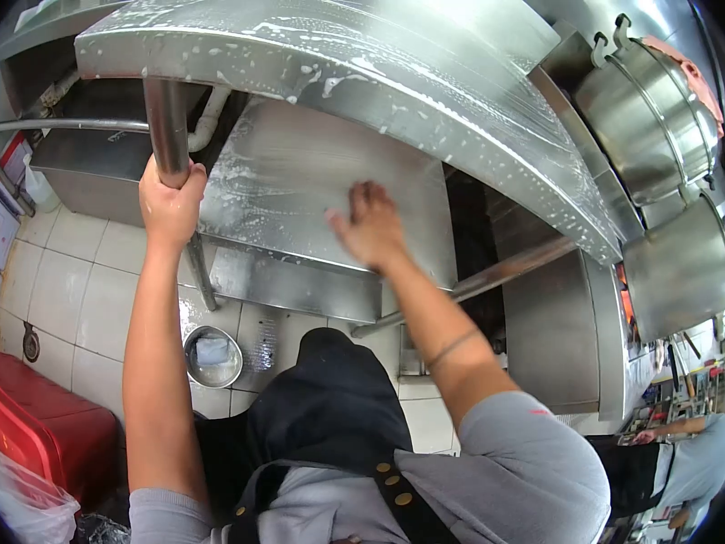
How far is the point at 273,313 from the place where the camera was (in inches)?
35.89

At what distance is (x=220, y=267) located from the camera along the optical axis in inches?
26.94

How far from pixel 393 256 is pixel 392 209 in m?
0.10

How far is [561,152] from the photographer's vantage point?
24.6 cm

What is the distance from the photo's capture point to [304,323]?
896mm

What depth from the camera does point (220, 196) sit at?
0.41m

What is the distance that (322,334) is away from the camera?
705mm

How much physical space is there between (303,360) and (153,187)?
1.637 feet

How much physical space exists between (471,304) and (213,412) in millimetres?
979

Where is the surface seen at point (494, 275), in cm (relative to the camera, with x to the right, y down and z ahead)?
(23.4, 0.7, 45.7)

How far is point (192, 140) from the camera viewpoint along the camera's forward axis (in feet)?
2.04

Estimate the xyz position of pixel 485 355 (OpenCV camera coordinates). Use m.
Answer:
(0.170, 0.115, 0.350)

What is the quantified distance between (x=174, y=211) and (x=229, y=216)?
0.16 m

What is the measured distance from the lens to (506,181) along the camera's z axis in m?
0.18

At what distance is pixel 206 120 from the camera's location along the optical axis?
24.56 inches

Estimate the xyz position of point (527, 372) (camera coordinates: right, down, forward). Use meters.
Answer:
(0.328, 0.199, 0.459)
